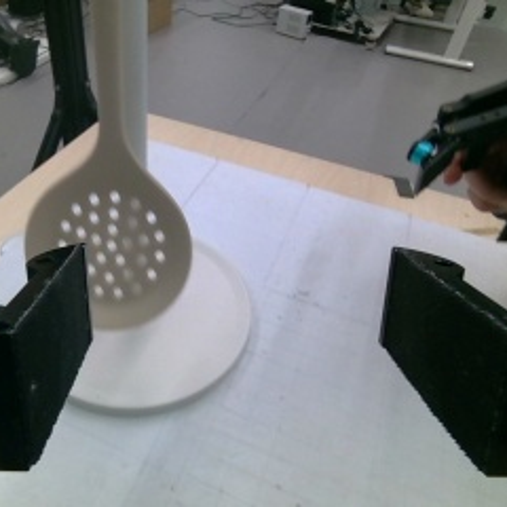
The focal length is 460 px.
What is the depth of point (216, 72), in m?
2.394
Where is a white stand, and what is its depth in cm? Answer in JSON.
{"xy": [423, 55], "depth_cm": 269.3}
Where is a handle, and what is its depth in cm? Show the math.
Pixel: (125, 119)
Edges: (98, 83), (144, 83)
Size in pixels = 144 - 98 = 46 px
Actual size ≈ 2.7 cm
Distance = focal length × actual size / size in pixels = 460 × 2.7 / 46 = 27.0 cm
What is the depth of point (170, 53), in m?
2.547
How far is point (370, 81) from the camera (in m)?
2.435
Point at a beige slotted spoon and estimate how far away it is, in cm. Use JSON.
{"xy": [106, 208], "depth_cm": 28.3}
